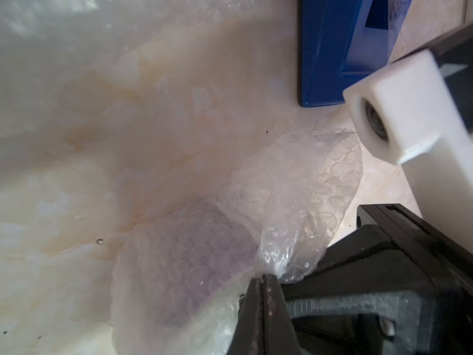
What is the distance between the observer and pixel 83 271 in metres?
0.153

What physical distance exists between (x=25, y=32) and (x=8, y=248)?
105mm

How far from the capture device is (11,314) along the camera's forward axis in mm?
144

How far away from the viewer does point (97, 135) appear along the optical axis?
13.5 cm

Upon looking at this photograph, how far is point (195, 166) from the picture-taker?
0.537ft

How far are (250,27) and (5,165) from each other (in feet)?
0.524

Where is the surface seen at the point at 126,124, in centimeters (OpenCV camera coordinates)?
(-6.5, -3.1, 13.9)

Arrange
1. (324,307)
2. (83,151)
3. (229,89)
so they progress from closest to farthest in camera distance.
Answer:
(324,307) → (83,151) → (229,89)

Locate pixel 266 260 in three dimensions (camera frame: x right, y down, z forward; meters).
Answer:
(0.014, 0.034, 0.097)

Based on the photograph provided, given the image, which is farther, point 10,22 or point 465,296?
point 10,22

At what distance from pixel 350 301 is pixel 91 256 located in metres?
0.154

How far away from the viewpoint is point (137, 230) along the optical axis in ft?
0.521

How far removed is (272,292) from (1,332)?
167 millimetres

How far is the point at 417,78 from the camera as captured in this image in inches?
2.46

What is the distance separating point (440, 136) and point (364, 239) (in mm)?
58

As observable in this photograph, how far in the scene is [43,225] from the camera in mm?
137

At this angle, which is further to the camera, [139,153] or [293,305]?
[139,153]

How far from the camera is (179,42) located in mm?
137

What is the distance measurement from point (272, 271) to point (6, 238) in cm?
14.4

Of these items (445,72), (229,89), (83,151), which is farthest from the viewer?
(229,89)

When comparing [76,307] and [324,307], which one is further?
[76,307]

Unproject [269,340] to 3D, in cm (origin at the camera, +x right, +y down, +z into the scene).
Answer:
(1.0, 4.4, 6.4)

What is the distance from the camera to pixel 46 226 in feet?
0.452
